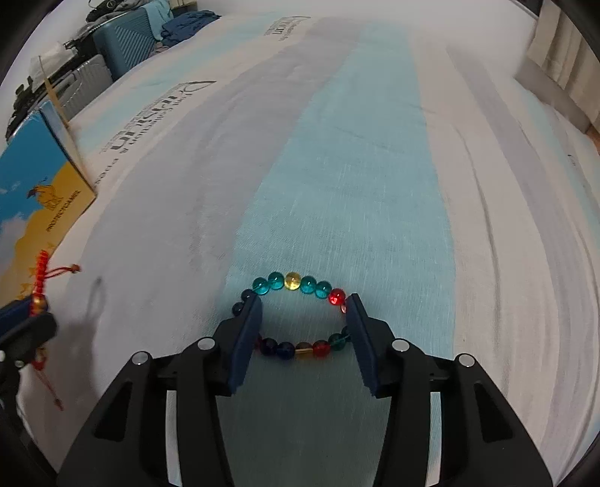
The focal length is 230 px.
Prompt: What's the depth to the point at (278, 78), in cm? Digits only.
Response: 27.7

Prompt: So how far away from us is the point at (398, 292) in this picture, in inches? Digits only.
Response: 5.0

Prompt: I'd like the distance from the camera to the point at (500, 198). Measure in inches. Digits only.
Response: 7.0

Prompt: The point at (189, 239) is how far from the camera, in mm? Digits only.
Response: 140

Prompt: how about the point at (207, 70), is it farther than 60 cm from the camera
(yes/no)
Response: no

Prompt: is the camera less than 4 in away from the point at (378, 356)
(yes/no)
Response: yes

